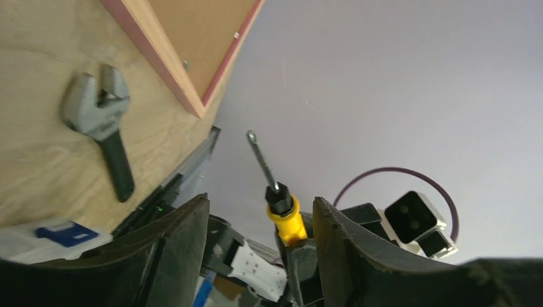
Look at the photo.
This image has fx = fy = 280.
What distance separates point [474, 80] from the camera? approx. 55.1 cm
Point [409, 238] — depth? approx. 26.4 cm
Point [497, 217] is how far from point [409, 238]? approx. 58.0 cm
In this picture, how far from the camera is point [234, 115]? approx. 66.2 cm
